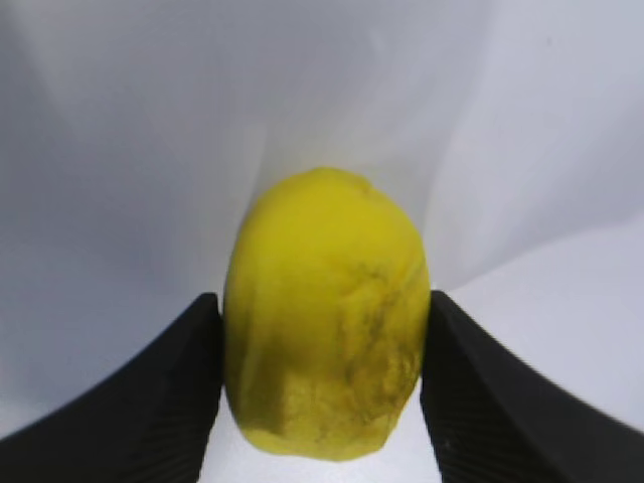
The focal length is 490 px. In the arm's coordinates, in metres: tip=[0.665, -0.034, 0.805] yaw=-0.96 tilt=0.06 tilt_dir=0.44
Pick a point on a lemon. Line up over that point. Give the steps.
Lemon: at (327, 317)
Going straight down, the gripper lands at: (319, 326)
Gap right in the picture: about 0.001 m
Gap up in the picture: about 0.015 m
Picture right, in the arm's axes = (cos(yaw), sin(yaw)) = (cos(-0.96), sin(-0.96)) = (0.574, -0.819)
Picture up, in the arm's axes = (-sin(yaw), cos(yaw)) = (0.819, 0.574)
Move = gap right * picture right + gap up * picture up = 0.001 * (0.574, -0.819) + 0.015 * (0.819, 0.574) = (0.013, 0.008) m
New position = tip + move = (0.665, -0.034) + (0.013, 0.008) = (0.678, -0.026) m
Distance to move = sqrt(0.013^2 + 0.008^2) = 0.015 m
Already lined up (within 0.02 m)? 0.015 < 0.02, so yes
